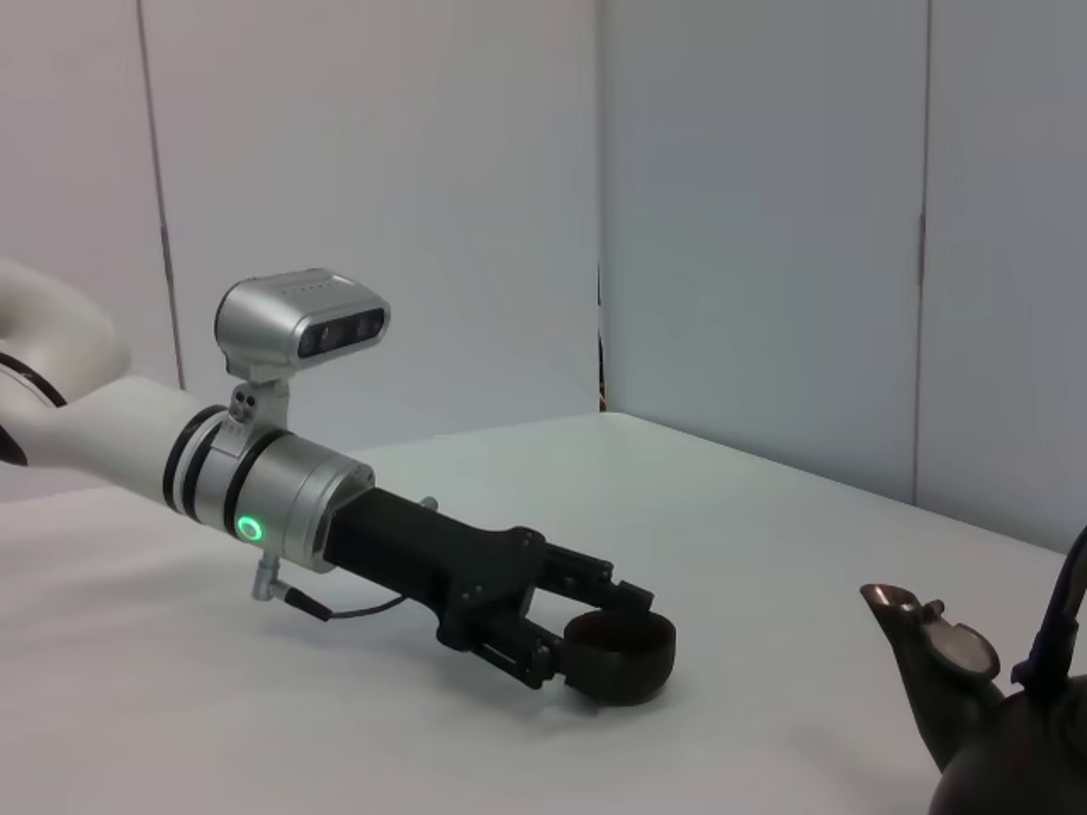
Q1. Suppose the image is cut in two down the middle and only the left piece is saved. Is the teapot in the saved piece?
A1. no

Q2. In a mirror-image copy of this photo, is the teapot to the left or right of the teacup?
A2. left

Q3. With only the camera's flash lighting them and equally reflective surfaces, which should I tell someone will look brighter, the teacup or the teapot?
A3. the teapot

